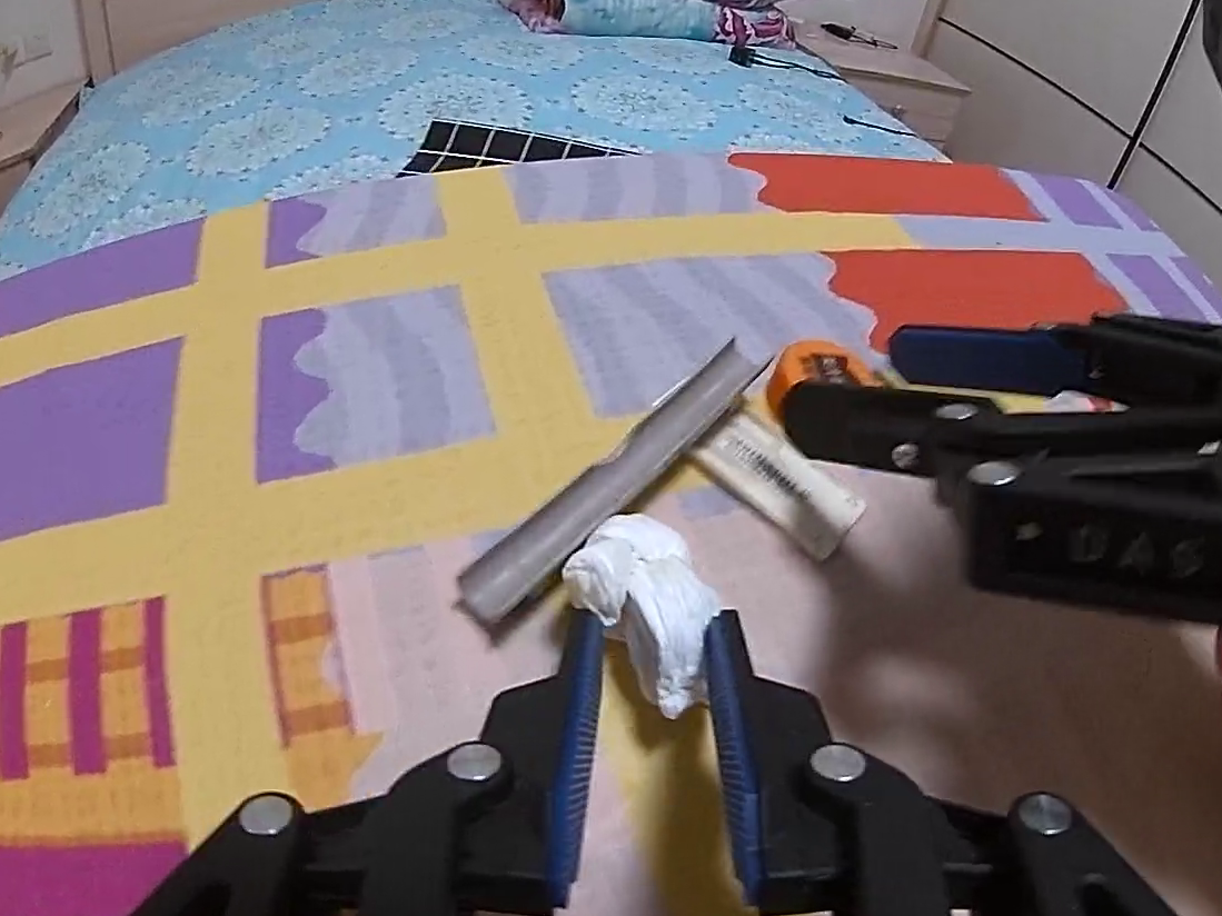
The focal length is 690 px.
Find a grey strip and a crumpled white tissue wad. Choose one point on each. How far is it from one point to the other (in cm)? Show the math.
Grey strip: pixel (624, 470), depth ≈ 15.3 cm
Crumpled white tissue wad: pixel (666, 594), depth ≈ 12.3 cm
Difference across the image ≈ 2.4 cm
Depth difference = 15.3 − 12.3 = 3.0 cm
Straight-line distance = √(difference across the image² + depth difference²) = √(2.4² + 3.0²) = 3.8 cm
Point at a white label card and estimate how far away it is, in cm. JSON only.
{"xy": [782, 483], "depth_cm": 17.1}
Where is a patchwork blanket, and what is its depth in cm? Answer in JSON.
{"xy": [368, 394], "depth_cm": 16.8}
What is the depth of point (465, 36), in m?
1.062
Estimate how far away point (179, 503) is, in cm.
13.8
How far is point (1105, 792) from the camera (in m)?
0.132
